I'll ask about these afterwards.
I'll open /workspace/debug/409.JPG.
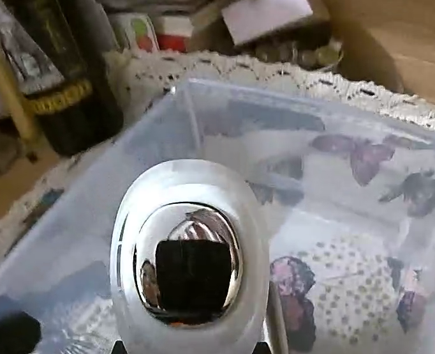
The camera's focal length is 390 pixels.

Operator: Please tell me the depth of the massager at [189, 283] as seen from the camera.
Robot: 8.8 centimeters
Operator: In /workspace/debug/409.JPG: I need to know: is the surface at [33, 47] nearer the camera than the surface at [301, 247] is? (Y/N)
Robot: N
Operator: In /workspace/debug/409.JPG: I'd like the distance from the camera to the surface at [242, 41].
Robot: 31.3 centimeters
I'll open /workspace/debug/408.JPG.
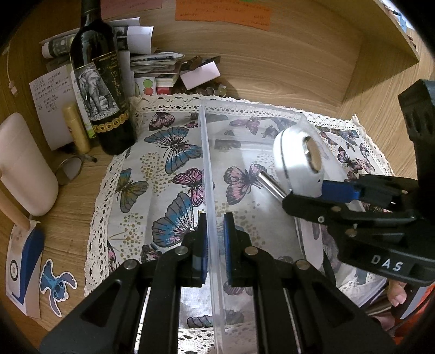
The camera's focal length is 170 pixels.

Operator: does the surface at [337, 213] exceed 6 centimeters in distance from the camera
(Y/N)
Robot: Y
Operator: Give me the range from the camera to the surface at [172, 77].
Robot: 24.4 centimeters
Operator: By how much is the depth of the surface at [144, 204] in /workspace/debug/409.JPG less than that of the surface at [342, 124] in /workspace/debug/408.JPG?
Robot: 27.9 centimeters
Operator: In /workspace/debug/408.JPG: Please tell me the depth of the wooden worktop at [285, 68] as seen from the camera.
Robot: 33.4 centimeters
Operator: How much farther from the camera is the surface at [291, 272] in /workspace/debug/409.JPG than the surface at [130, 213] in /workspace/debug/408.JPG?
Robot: 3.4 centimeters
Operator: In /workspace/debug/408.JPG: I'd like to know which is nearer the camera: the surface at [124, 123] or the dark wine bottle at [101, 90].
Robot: The dark wine bottle at [101, 90]
